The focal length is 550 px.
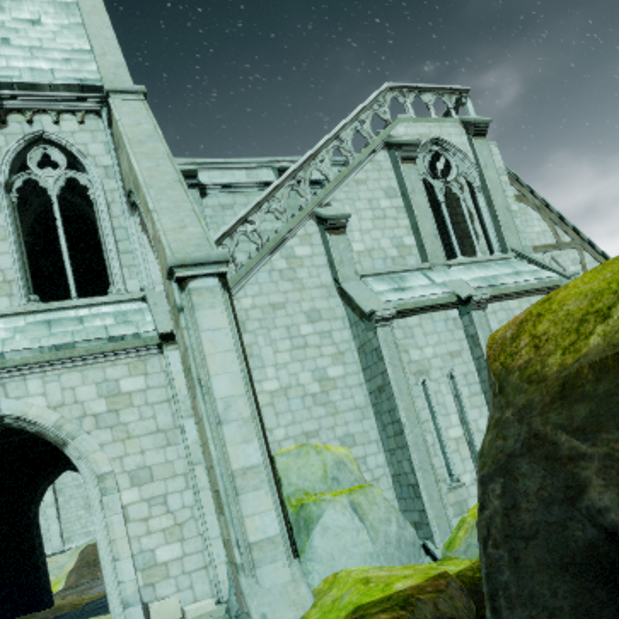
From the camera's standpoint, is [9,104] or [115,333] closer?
[115,333]

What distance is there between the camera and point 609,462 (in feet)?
9.14

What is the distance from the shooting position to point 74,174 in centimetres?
1439

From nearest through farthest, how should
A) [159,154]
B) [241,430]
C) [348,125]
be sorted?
[241,430] → [159,154] → [348,125]

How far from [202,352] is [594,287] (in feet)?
19.8

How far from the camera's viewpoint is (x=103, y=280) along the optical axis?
23.8 meters

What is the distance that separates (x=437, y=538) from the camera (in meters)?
12.6

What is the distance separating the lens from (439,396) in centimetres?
1465

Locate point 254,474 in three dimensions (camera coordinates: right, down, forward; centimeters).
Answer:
(-80, 251, 807)

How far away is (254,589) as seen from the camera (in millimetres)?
7531

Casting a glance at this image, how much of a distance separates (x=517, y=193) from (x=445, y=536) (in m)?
16.6

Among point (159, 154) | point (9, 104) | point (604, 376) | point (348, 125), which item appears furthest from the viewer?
point (348, 125)

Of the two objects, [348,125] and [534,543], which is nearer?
[534,543]

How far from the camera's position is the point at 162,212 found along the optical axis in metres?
10.1

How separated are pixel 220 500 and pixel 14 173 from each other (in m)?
9.68

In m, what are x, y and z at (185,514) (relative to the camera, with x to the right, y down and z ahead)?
(-2.62, 4.39, 11.51)

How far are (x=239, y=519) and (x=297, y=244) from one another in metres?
9.66

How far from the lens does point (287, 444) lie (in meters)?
14.0

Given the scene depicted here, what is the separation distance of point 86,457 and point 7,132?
8.06m

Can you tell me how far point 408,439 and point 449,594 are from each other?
281 inches

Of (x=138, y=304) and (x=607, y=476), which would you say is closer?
(x=607, y=476)

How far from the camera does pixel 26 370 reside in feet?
38.3

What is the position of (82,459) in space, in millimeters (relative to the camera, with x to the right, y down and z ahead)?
(-4556, 3106, 11346)
